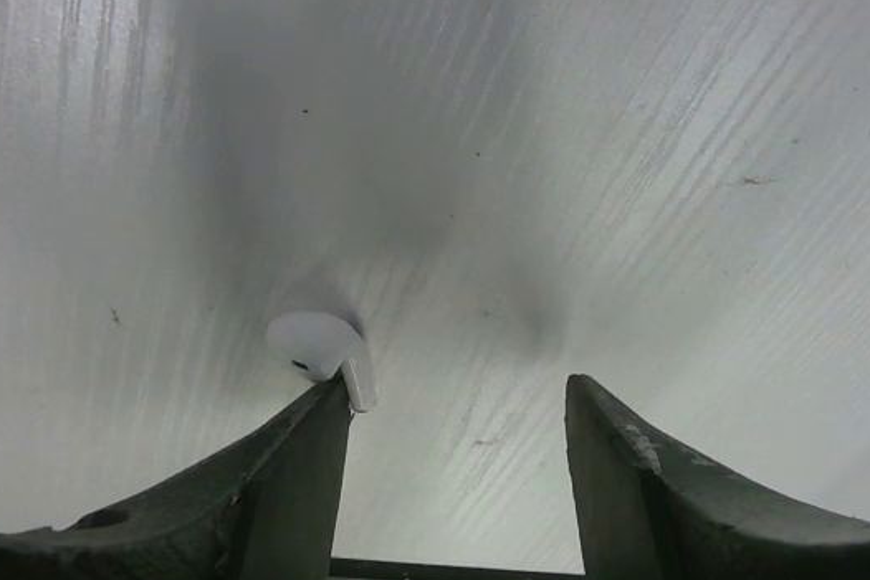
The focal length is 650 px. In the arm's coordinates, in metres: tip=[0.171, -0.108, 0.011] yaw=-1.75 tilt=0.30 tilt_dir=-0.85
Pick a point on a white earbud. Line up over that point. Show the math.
White earbud: pixel (318, 342)
Spot straight below the gripper: (448, 373)
Error right in the image ≈ -0.028 m
Error up in the image ≈ 0.016 m
Image right, in the arm's axes = (cos(yaw), sin(yaw)) = (cos(-1.75), sin(-1.75)) = (-0.178, -0.984)
Image up, in the arm's axes = (-sin(yaw), cos(yaw)) = (0.984, -0.178)
Move = error right * image right + error up * image up = -0.028 * (-0.178, -0.984) + 0.016 * (0.984, -0.178) = (0.021, 0.025) m
Target = tip + move = (0.171, -0.108) + (0.021, 0.025) = (0.192, -0.083) m
Length of the move = sqrt(0.021^2 + 0.025^2) = 0.033 m
Lined up before the move (within 0.02 m)? 0.033 >= 0.02, so no
